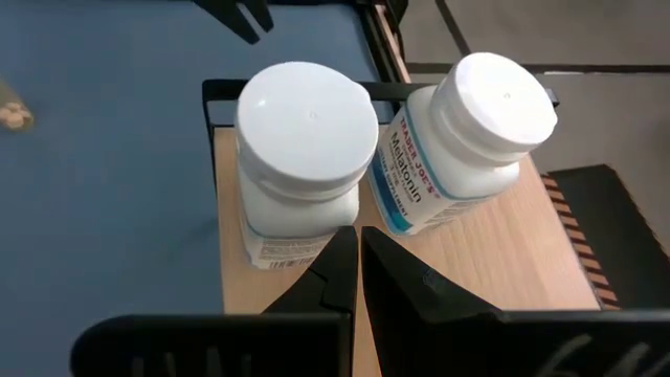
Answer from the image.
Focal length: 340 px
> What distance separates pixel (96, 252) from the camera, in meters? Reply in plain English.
The z-distance from the camera to pixel (96, 252) is 0.274 meters.
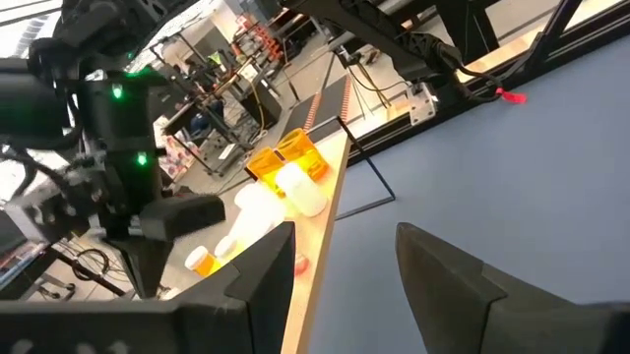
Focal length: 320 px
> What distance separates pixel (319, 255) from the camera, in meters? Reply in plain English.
The z-distance from the camera to pixel (319, 255) is 0.317 meters.
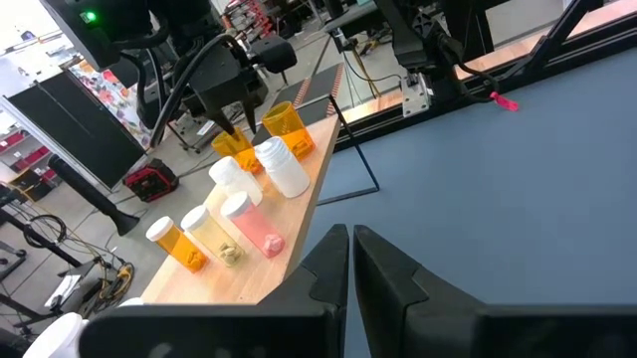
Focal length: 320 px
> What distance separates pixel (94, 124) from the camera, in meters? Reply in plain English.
The z-distance from the camera to pixel (94, 124) is 3.655 meters.
